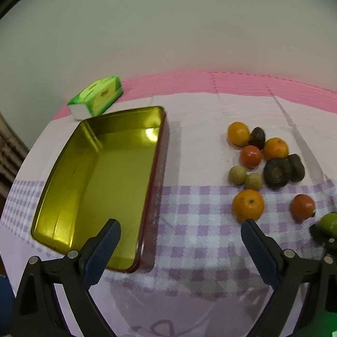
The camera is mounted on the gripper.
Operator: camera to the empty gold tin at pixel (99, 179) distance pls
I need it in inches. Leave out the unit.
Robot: 9.6
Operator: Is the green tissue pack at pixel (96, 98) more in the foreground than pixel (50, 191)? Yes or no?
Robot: no
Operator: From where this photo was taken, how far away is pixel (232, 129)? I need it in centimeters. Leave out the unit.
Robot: 22.2
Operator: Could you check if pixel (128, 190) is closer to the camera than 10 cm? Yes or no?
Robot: no
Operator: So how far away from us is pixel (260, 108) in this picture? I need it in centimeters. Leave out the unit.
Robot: 28.5
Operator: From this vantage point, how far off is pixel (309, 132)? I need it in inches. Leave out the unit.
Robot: 8.8
